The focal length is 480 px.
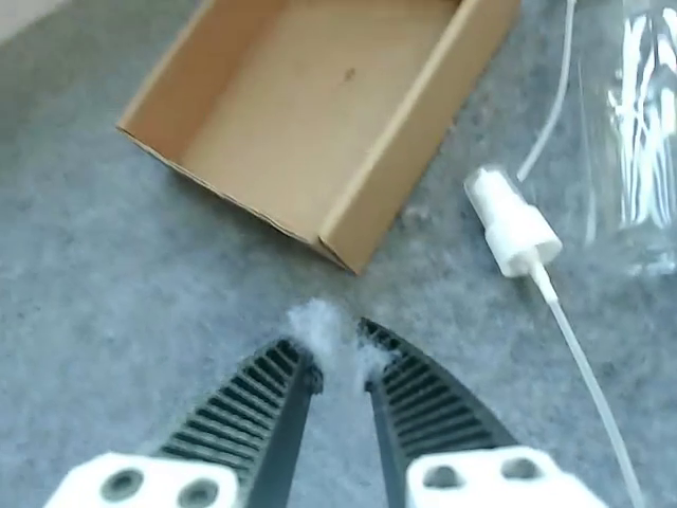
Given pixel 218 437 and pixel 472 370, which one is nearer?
pixel 218 437

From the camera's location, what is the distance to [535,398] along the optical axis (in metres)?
0.168

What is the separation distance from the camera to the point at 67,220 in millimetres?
306

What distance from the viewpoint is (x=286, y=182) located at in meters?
0.242

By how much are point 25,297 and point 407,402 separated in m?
0.289

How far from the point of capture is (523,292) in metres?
0.182

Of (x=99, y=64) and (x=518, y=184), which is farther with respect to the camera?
(x=99, y=64)

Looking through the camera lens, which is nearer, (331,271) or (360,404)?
(360,404)

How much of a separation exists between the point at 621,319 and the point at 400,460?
0.120 meters

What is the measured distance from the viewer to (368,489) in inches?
7.12

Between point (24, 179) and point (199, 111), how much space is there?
15.8 cm

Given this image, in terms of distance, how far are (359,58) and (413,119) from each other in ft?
0.266

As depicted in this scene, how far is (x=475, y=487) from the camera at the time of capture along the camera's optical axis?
0.072m

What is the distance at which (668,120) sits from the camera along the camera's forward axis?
0.180 metres

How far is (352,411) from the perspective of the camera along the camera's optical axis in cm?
19.3

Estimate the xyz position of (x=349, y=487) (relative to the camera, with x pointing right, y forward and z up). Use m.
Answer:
(0.004, 0.184, -0.090)

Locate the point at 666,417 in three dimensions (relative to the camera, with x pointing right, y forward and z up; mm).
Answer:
(105, 152, -52)

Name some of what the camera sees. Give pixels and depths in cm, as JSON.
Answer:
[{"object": "cardboard box", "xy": [412, 139], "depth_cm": 19.2}]
